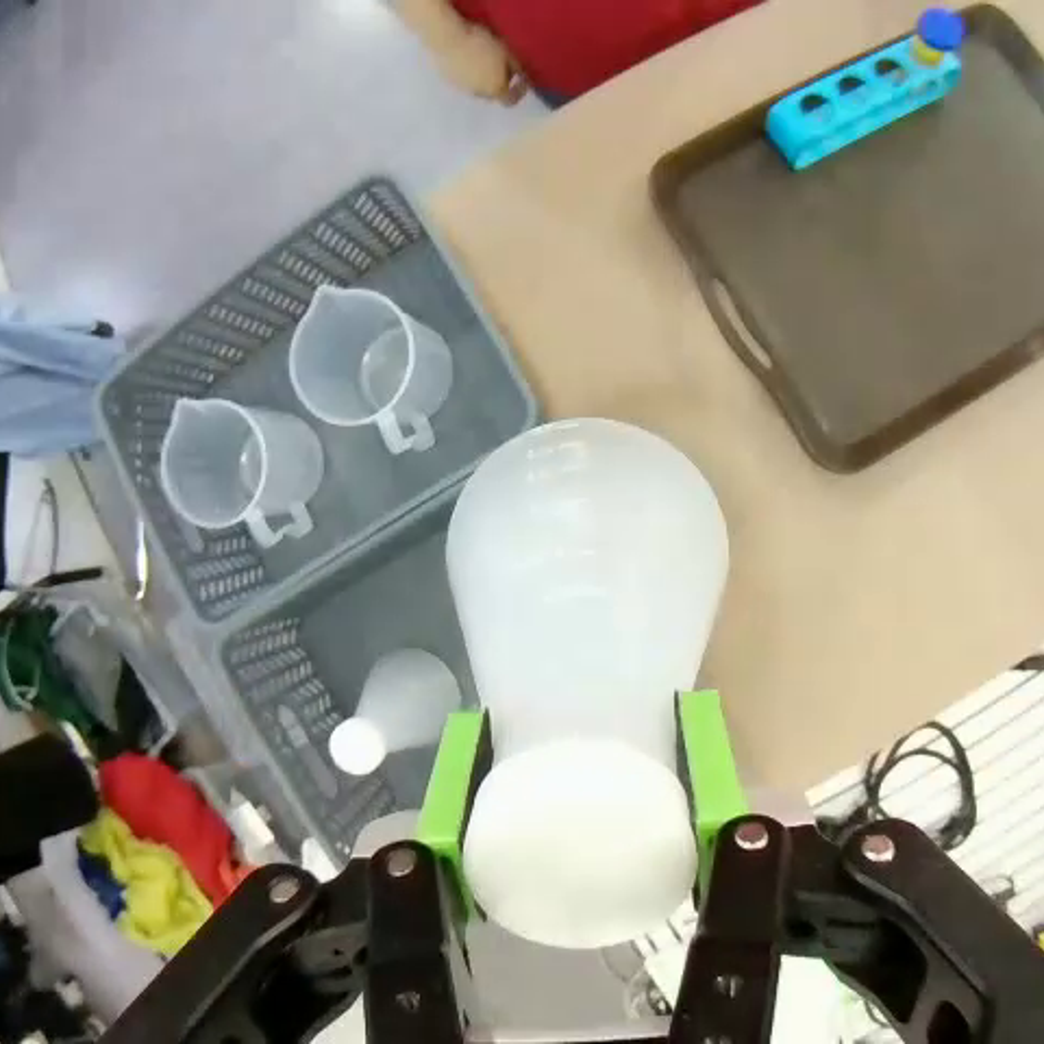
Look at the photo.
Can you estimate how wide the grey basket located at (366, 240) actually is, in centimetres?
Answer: 32 cm
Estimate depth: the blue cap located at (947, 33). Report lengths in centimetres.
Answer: 43 cm
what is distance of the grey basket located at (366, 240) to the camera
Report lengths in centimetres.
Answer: 59 cm
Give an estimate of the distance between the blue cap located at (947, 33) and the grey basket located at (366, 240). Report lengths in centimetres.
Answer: 48 cm
